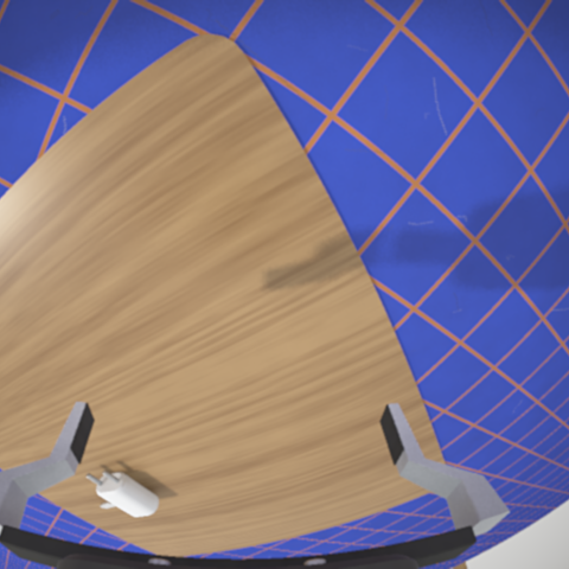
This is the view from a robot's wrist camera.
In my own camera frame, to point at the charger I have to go down.
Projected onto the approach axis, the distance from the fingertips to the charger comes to 4.8 cm.
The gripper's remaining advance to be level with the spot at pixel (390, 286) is 6.4 cm.
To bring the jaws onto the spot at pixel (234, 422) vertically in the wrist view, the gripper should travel 8.5 cm down.
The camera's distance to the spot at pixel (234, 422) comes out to 21.9 cm.
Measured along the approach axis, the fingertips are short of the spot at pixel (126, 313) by 6.3 cm.
